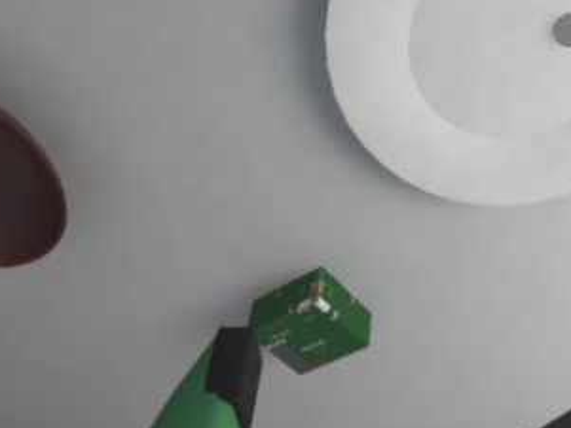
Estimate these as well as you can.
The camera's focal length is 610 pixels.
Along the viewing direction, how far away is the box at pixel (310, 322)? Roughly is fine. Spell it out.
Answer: Forty-eight centimetres.
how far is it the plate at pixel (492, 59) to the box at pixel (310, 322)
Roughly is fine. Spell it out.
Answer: Twenty-four centimetres.
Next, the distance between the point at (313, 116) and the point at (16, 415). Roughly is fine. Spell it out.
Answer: Fifty-one centimetres.
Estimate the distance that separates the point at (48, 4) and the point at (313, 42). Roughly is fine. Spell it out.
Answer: Fifteen centimetres.
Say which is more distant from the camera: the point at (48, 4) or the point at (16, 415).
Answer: The point at (16, 415).
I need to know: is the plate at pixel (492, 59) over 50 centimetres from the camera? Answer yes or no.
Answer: No.
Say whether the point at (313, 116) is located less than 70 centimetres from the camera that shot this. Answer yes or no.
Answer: Yes.
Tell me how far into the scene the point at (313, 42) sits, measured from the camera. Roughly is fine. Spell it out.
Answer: Thirty-seven centimetres.
